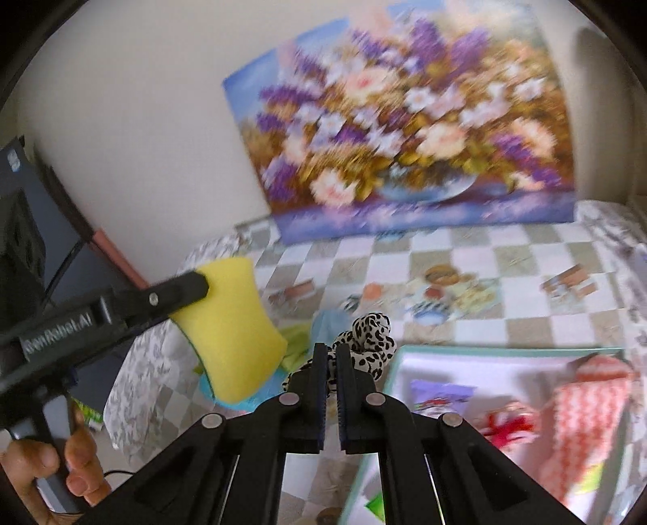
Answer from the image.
Question: How much more distant than the surface at <357, 395> is the surface at <503, 330>?
[A] 15.2 centimetres [B] 6.4 centimetres [C] 9.8 centimetres
Answer: A

Question: Estimate the camera's range to the surface at <341, 96>.
[A] 30.7 centimetres [B] 61.1 centimetres
Answer: A

Question: I need to know if the surface at <369, 101> is closer than 72 centimetres to the camera.
[A] Yes [B] No
Answer: A

Question: What distance separates the surface at <326, 93> from the camera?
[A] 47.1 centimetres [B] 31.0 centimetres [C] 71.6 centimetres
Answer: B

